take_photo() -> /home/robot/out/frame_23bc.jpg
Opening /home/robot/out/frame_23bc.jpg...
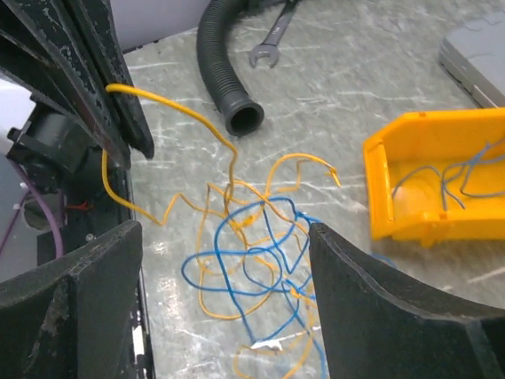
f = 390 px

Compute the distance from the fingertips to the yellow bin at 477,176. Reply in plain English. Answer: Distance from the fingertips to the yellow bin at 477,176: 15.4 in.
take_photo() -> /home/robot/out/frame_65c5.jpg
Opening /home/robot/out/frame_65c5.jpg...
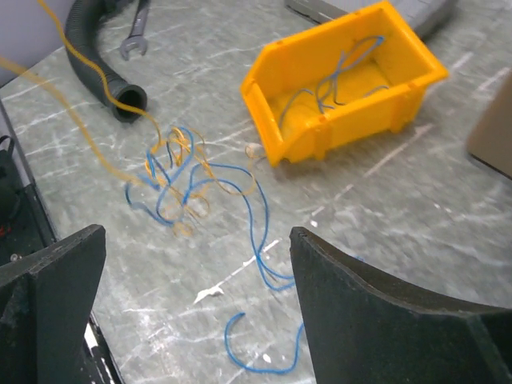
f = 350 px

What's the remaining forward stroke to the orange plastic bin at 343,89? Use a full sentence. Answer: Counting only the direction the gripper points, the orange plastic bin at 343,89 is ahead of the jaw tips by 11.4 in.
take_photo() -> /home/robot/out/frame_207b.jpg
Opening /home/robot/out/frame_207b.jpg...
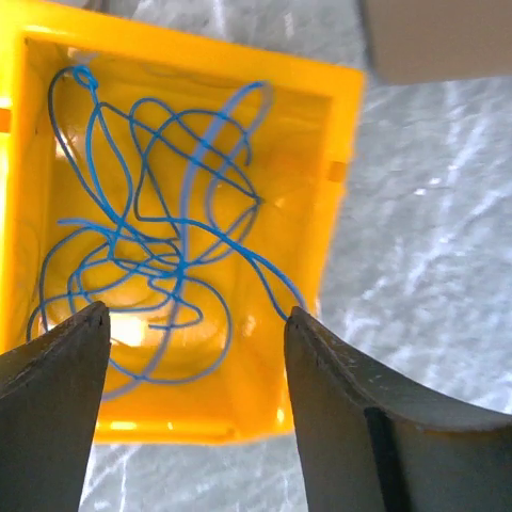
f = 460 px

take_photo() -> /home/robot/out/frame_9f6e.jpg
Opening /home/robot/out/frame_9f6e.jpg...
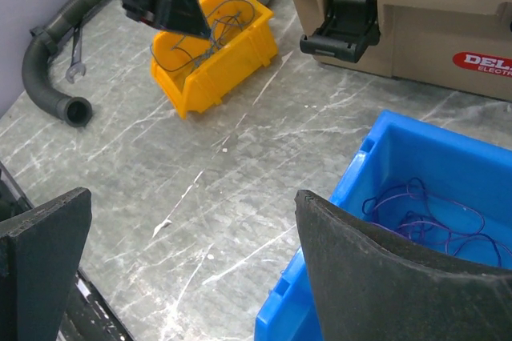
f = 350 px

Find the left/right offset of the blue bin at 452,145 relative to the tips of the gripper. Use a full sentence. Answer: The lateral shift required before the jaws line up with the blue bin at 452,145 is 7.6 in right.
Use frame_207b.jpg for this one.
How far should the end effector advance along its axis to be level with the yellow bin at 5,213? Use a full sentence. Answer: Moving straight along its axis, the tool tip reaches the level of the yellow bin at 5,213 after 0.7 in.
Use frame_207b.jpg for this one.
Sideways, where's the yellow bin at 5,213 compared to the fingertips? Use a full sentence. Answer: The left/right gap between the gripper fingers and the yellow bin at 5,213 measures 2.3 in left.
